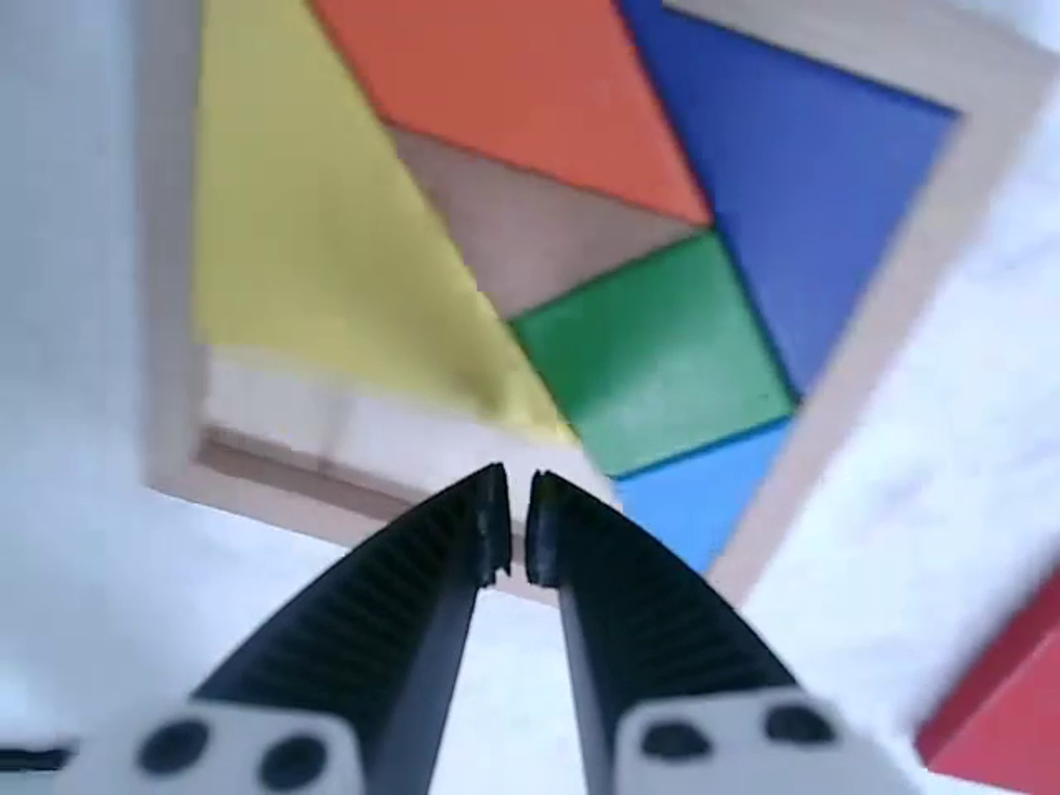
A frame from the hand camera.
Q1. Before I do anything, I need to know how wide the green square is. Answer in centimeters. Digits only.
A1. 3.9

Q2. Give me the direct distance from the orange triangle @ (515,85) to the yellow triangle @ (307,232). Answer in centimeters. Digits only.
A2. 4.5

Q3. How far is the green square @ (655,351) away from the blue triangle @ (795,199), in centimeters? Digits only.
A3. 3.4

